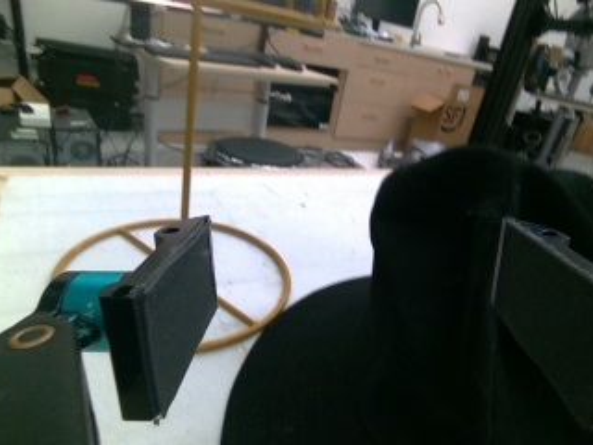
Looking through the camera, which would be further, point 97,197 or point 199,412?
point 97,197

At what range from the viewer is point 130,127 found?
254.4cm

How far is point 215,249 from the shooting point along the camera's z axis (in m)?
0.337

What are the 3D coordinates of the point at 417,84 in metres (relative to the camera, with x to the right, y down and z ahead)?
(0.976, -1.107, 3.176)

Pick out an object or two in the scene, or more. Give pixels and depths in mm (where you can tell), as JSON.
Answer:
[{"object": "hat", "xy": [440, 279]}, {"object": "stand", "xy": [191, 119], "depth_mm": 252}]

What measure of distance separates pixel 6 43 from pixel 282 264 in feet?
9.518

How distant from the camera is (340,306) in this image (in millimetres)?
283

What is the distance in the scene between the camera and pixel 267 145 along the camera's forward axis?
1.512 meters

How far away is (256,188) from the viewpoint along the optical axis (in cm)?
49.0

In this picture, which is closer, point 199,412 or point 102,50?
point 199,412

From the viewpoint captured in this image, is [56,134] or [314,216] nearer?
[314,216]

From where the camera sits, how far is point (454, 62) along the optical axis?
3.231m

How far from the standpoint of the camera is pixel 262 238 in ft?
1.232

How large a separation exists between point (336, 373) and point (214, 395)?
2.60 inches

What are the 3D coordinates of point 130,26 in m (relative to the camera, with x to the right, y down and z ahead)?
(-0.690, -0.817, 1.702)

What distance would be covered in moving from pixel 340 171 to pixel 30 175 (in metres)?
0.378

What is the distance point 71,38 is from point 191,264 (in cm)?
303.6

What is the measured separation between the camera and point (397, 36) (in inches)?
128.32
